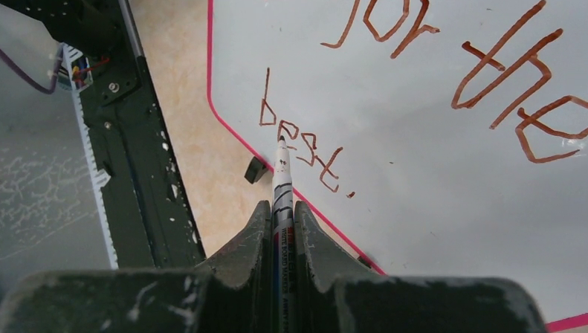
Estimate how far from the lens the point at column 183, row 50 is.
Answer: Approx. 43 centimeters
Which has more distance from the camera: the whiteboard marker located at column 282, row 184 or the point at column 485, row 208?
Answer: The point at column 485, row 208
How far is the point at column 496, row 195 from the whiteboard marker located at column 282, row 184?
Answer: Approx. 13 centimeters
